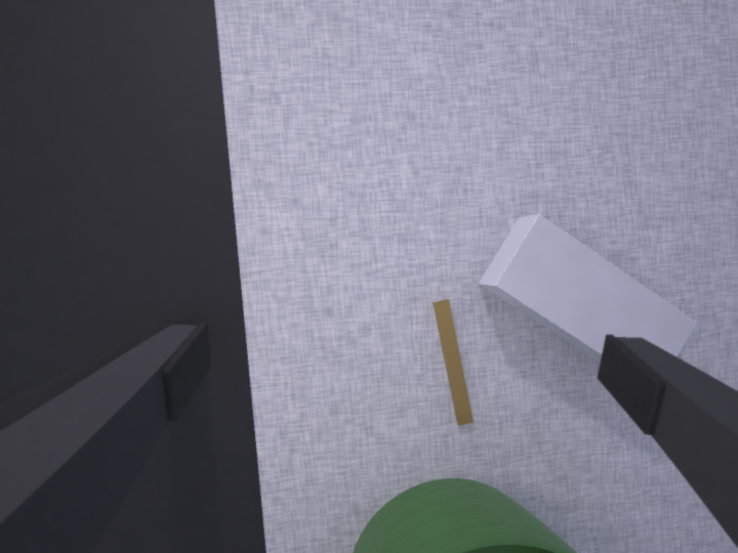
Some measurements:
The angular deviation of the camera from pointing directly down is 8 degrees.
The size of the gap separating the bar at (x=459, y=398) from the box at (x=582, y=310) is 0.035 m.
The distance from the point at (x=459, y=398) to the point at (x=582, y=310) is 0.144 m.
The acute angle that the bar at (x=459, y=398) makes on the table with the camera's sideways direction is 78 degrees.
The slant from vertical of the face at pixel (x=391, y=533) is 6 degrees.
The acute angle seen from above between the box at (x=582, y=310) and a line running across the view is 32 degrees.
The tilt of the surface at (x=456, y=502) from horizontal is 84 degrees.
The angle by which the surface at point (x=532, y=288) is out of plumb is 90 degrees.
